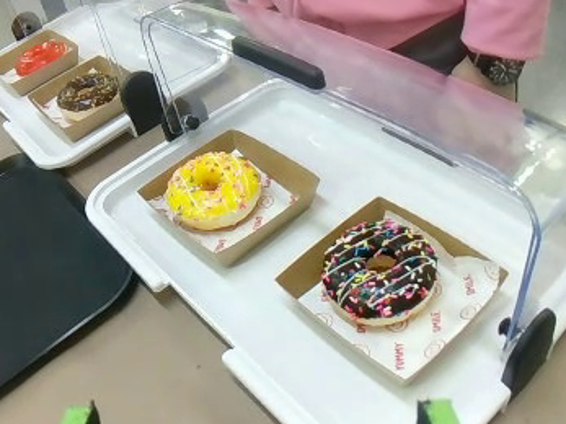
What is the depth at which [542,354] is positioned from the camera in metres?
0.38

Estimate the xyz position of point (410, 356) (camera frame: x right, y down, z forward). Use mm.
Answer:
(98, 108, 430)

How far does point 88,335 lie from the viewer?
50.0 cm

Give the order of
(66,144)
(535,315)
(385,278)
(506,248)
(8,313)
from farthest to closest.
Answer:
(66,144) > (8,313) > (506,248) > (385,278) > (535,315)

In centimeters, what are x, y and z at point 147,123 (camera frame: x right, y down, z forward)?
(-16.5, -11.0, 70.5)

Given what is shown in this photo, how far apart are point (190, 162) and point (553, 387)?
1.324 ft

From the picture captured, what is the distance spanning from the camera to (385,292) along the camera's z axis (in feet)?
1.44

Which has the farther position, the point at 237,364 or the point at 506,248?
the point at 506,248

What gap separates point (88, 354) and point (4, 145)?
1.401 ft

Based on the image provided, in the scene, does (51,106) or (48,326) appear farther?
(51,106)

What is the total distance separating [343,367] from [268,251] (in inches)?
5.71

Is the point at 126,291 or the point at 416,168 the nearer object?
the point at 126,291

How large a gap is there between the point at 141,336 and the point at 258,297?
0.11 meters

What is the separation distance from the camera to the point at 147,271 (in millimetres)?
508

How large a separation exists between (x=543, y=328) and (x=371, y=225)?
0.563 ft

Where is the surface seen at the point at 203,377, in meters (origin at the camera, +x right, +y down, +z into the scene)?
(-0.063, 0.132, 0.451)

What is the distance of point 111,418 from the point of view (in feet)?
1.43

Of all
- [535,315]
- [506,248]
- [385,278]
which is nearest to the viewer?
[535,315]

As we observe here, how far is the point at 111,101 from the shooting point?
2.433 ft

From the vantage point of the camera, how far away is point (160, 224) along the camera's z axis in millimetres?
579

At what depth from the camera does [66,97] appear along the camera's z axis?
75.7 centimetres

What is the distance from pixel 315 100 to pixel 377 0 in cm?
14.5

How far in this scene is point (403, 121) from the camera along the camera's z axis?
0.35 m
